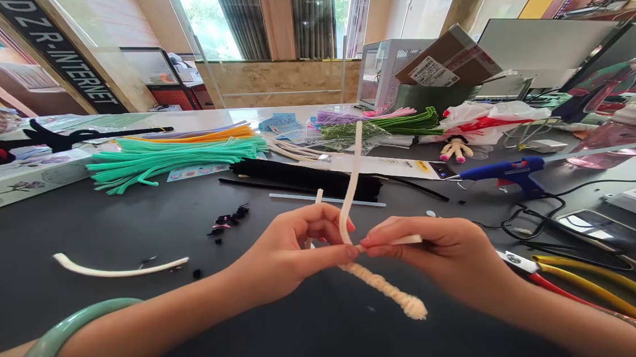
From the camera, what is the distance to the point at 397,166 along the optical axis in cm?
38.7

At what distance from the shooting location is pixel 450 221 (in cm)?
13.3

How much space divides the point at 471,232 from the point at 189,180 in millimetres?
465

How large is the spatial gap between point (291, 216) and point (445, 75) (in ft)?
2.312

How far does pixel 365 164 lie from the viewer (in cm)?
38.7

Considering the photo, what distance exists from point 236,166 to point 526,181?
0.547 meters

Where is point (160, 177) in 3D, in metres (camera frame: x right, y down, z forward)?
(-0.352, -0.004, 0.407)

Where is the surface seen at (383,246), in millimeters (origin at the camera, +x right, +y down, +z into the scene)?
(52, 72, 145)

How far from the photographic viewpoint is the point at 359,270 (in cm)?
14.5

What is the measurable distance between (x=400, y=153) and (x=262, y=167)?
0.355 meters

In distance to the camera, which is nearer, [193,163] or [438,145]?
[193,163]

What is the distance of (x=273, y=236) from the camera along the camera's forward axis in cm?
14.7

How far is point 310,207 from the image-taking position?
0.165 metres

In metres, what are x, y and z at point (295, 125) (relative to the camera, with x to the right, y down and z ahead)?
(-0.089, -0.279, 0.696)

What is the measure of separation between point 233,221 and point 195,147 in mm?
302

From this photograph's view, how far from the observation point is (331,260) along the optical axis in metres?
0.135

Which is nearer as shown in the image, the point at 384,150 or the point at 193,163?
the point at 193,163

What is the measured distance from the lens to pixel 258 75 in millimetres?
2044

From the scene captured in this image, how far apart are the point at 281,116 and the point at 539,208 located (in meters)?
0.752

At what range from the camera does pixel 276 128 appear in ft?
2.151
